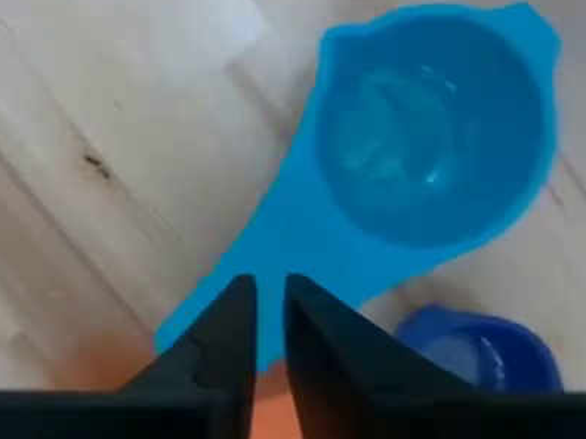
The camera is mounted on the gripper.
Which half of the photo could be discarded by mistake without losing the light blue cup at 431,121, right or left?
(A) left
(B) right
(A)

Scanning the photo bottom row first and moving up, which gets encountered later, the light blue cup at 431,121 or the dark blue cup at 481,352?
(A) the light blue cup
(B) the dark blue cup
(A)

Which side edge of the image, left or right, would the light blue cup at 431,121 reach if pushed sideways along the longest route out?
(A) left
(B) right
(A)

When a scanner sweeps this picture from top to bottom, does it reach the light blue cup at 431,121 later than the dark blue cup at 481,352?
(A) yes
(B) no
(B)

